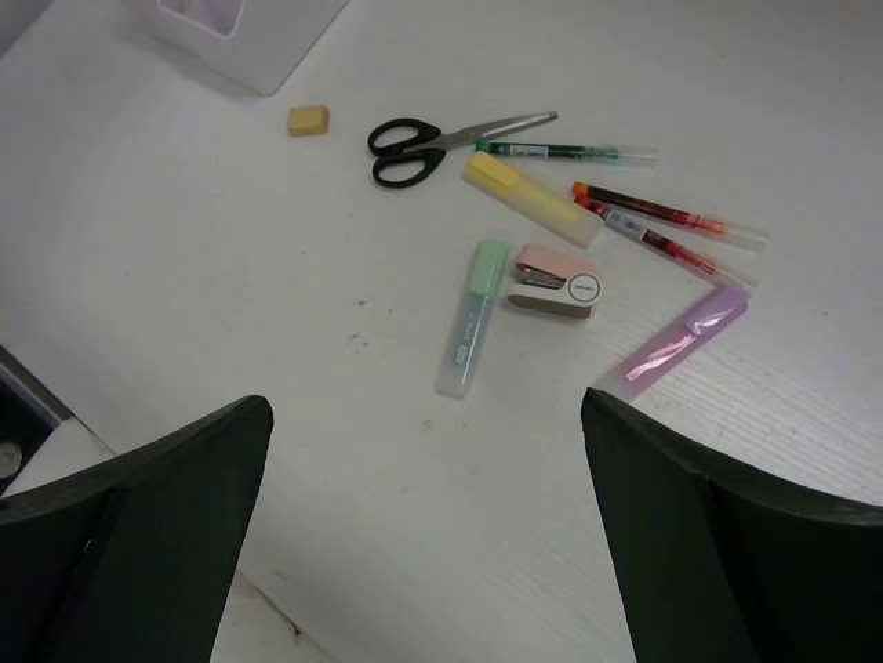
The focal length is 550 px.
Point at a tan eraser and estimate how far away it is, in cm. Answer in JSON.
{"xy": [309, 120], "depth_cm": 47.2}
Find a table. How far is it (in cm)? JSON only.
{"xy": [249, 304], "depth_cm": 44.3}
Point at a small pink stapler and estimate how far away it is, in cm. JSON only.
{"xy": [556, 281], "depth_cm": 38.0}
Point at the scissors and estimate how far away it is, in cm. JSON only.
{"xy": [442, 142], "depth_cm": 45.0}
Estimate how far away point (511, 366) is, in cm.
39.0
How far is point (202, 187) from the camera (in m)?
0.486
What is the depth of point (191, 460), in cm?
10.3
